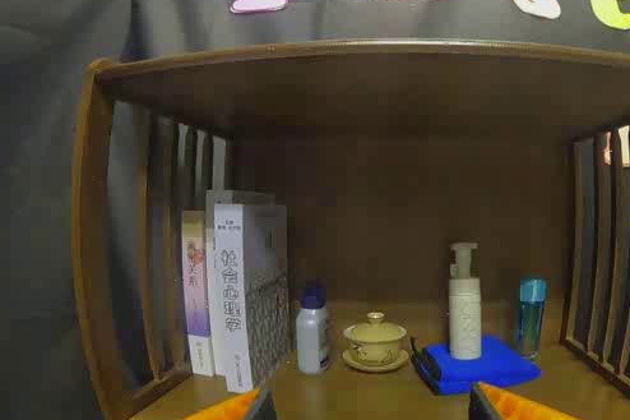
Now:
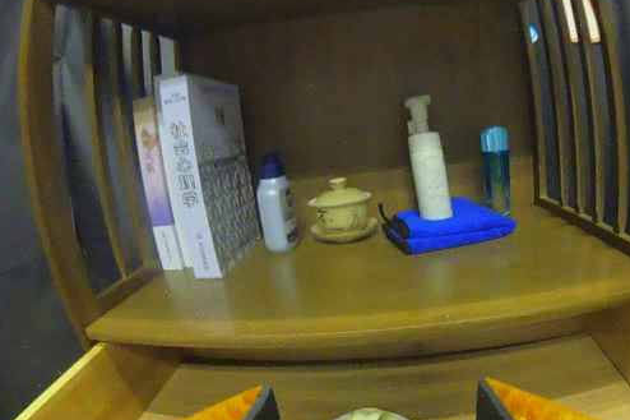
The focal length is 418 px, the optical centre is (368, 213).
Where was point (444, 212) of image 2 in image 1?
[474, 353]
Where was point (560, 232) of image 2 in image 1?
[581, 379]
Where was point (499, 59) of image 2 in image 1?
[547, 200]
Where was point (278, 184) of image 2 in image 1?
[318, 315]
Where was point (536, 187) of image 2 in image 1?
[564, 327]
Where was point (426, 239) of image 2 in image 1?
[456, 383]
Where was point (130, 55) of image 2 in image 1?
[184, 157]
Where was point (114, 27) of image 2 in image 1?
[171, 127]
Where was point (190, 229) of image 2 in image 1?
[228, 349]
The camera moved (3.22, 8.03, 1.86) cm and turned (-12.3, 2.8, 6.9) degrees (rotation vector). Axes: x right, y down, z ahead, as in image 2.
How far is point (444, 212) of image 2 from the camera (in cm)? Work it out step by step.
In image 1: (474, 353)
Lens distortion: too large to triangulate
Depth by eye ≈ 53.8 cm
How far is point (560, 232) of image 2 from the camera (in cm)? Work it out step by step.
In image 1: (581, 379)
Lens distortion: too large to triangulate
Depth by eye ≈ 46.9 cm
